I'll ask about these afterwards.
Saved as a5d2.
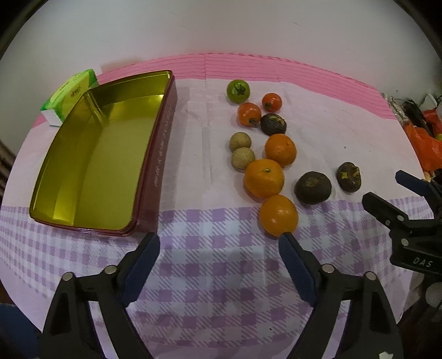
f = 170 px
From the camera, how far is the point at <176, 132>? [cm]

21.4

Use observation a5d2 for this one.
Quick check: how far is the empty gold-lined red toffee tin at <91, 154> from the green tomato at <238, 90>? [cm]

23.7

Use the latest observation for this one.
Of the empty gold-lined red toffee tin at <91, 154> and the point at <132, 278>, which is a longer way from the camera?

empty gold-lined red toffee tin at <91, 154>

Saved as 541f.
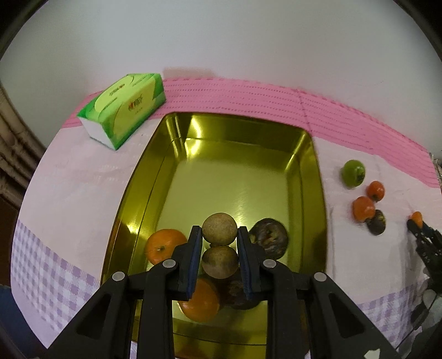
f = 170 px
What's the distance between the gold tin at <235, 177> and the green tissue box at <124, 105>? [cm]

18.7

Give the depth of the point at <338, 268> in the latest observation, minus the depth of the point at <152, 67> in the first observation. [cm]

-16.4

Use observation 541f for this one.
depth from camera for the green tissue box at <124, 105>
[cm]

19.7

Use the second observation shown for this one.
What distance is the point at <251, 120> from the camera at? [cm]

18.3

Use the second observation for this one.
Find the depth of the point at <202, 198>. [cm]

18.8

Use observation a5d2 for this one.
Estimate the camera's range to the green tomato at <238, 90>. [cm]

21.9

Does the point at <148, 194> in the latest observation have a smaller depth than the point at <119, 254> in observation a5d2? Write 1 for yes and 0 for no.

0

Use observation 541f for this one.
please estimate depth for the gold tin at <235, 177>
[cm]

20.0

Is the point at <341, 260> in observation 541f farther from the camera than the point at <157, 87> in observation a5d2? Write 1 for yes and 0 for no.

0

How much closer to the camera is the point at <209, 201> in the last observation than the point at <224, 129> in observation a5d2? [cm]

2.9

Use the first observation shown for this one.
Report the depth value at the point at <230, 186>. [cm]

18.0

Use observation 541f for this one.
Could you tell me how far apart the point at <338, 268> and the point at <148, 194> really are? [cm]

23.2

